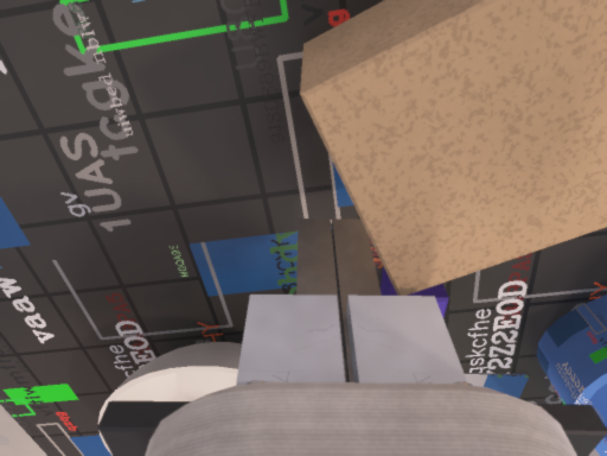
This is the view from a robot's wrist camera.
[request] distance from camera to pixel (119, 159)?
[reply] 6.0in
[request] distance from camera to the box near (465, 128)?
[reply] 3.0in
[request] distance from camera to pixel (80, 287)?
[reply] 7.4in
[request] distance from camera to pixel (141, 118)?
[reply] 5.6in
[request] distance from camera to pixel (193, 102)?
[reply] 5.5in
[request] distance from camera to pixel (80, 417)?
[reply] 9.6in
